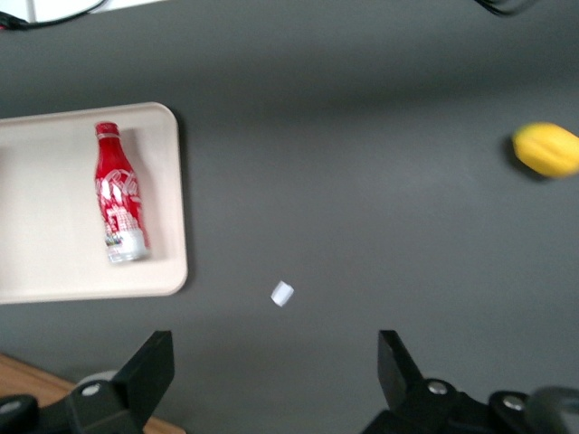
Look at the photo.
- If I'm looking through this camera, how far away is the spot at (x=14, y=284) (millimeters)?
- Depth: 508 mm.
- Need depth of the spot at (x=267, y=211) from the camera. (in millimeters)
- 479 mm or so.
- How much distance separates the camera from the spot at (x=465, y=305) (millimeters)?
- It's roughly 458 mm from the lens.
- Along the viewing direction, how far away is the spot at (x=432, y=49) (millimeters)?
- Depth: 465 mm.
